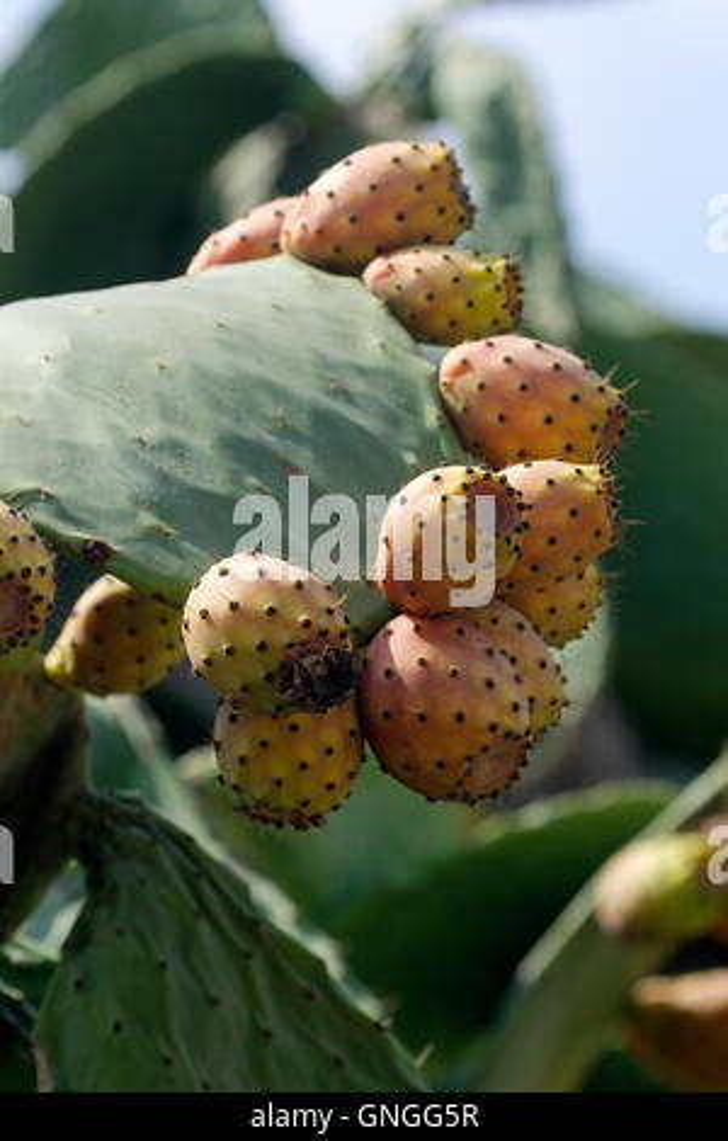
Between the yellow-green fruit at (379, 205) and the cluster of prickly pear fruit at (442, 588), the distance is 0.23 m.
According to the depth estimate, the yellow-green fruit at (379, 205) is 1.22 m from the camera.
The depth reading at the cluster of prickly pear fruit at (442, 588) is 1.04 m.
